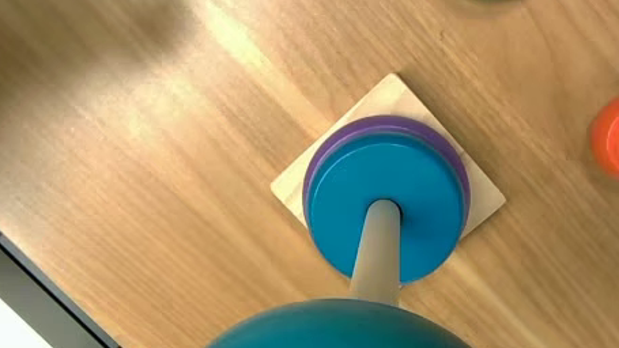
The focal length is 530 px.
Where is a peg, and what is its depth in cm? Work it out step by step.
Position in the image: (378, 254)
Opposite edges: (358, 246), (399, 254)
Span in the image = √((399 - 358)² + (254 - 246)²) = 42 px
True span ≈ 1.4 cm
Distance from the camera = focal length × true span / span in the image = 530 × 1.4 / 42 = 17.7 cm
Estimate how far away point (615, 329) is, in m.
0.287
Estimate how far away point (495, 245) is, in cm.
28.1
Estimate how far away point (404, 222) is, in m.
0.223
